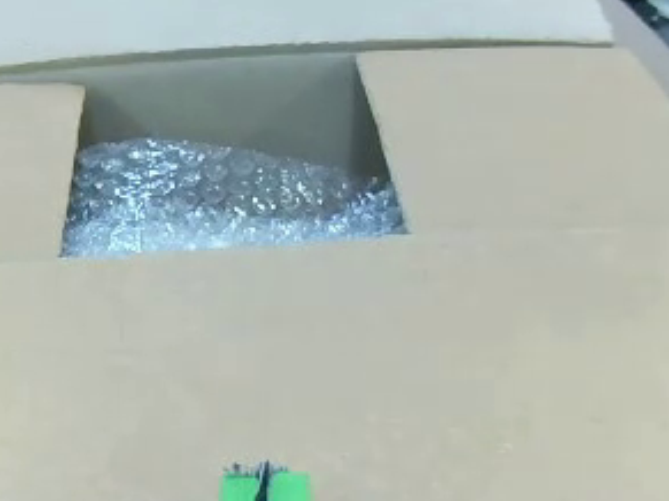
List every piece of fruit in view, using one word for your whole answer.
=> None
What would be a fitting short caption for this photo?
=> Bubble wrap inside an open cardboard box
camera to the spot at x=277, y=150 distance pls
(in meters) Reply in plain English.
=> The camera is 0.358 m from the spot at x=277, y=150.
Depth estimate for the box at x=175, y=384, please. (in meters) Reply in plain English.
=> It's 0.189 m away.
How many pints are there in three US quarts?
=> Six pints
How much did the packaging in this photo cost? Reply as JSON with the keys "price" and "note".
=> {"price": null, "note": "can't tell from the photo"}
